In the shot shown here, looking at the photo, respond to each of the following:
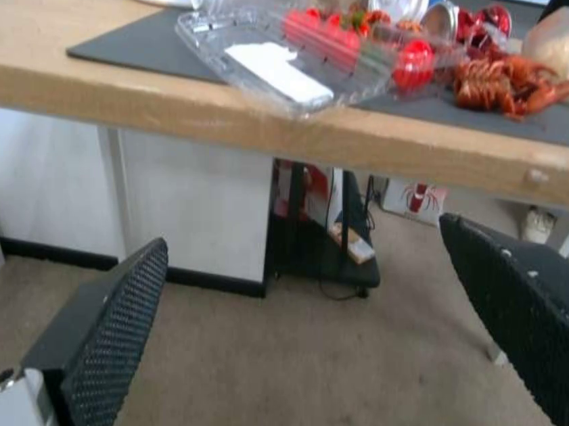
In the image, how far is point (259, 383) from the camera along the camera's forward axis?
0.914 metres

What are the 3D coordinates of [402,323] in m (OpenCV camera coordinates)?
(0.415, 0.291, 1.155)

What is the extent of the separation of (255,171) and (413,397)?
2.203 feet

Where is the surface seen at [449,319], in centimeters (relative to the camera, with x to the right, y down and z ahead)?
(60.3, 29.2, 120.6)

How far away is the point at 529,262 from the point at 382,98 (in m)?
0.198

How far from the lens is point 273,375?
36.92 inches

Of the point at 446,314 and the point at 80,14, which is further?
the point at 446,314

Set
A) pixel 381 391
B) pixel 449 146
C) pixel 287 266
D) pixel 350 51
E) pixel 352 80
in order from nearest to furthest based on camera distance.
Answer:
pixel 449 146
pixel 352 80
pixel 350 51
pixel 381 391
pixel 287 266

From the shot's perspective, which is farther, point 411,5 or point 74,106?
point 411,5

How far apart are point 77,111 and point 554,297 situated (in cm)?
25.7

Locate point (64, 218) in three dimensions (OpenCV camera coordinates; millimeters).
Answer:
(-709, 13, 1035)

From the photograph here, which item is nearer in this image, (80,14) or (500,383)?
(80,14)

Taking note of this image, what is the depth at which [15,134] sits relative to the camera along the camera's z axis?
925 millimetres

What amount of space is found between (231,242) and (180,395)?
367mm

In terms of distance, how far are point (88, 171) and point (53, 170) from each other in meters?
0.110

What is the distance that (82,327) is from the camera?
0.077m

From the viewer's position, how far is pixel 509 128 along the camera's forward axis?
25.0 centimetres

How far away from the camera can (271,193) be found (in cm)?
105.1

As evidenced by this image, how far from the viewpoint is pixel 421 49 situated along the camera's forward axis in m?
0.289

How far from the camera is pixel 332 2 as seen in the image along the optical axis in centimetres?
47.1

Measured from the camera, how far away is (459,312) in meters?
1.244

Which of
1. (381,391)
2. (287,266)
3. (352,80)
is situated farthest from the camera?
(287,266)

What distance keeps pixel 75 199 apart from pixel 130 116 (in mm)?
962
